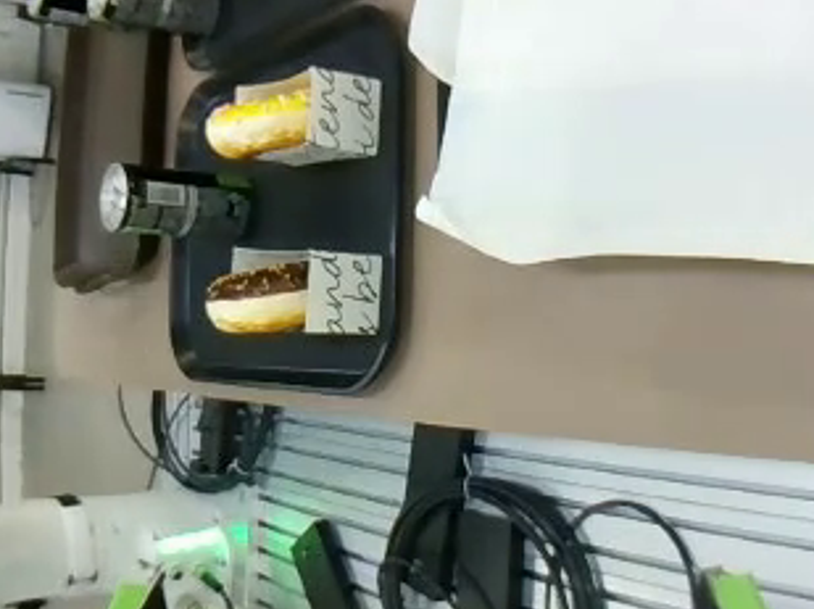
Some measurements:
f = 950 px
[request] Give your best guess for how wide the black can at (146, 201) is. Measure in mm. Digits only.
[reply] 49
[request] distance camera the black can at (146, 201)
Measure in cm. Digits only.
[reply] 69.0
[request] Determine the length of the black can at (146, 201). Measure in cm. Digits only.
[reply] 12.2
